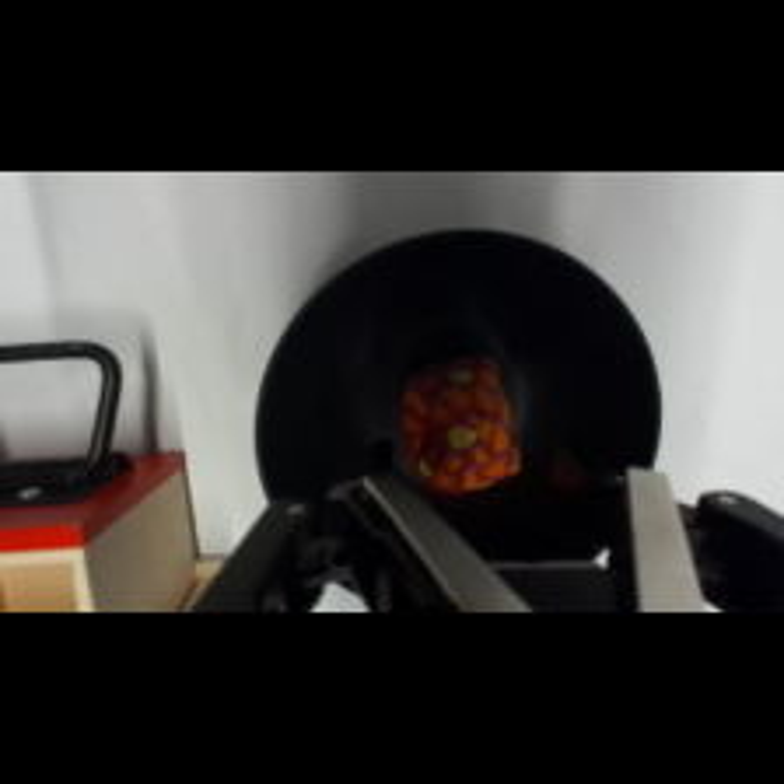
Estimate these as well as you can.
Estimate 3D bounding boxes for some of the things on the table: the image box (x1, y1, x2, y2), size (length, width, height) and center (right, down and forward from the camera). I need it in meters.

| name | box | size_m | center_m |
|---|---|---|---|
| black bowl | [256, 231, 662, 500] | [0.172, 0.118, 0.059] | [0.030, -0.009, 0.205] |

